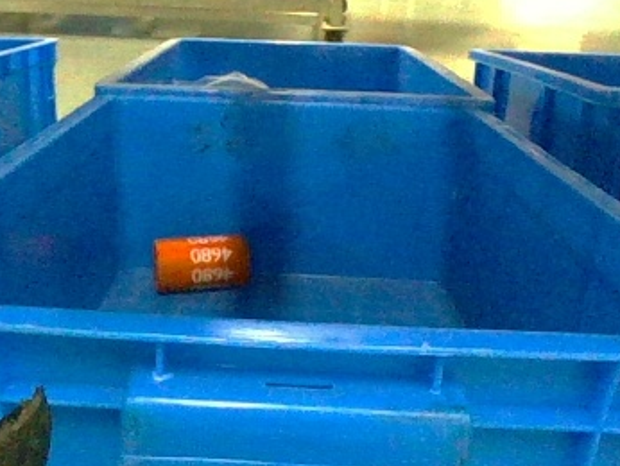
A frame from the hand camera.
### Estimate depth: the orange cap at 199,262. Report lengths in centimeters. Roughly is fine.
59 cm

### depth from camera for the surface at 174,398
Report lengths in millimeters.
206 mm

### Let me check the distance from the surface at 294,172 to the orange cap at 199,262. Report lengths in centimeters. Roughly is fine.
11 cm

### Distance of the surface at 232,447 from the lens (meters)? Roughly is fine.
0.21 m

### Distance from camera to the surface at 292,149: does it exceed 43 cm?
yes

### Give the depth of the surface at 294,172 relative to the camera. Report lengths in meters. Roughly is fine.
0.63 m

